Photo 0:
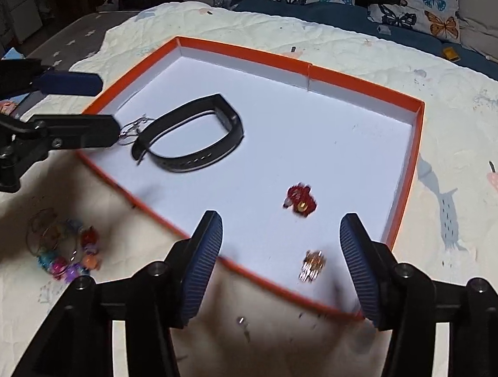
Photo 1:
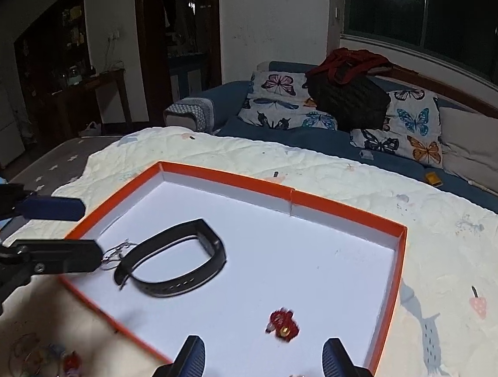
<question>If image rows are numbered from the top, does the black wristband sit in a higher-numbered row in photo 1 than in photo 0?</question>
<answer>yes</answer>
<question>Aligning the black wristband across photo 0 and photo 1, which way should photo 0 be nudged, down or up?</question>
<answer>down</answer>
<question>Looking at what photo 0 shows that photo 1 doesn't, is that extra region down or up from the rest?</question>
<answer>down</answer>
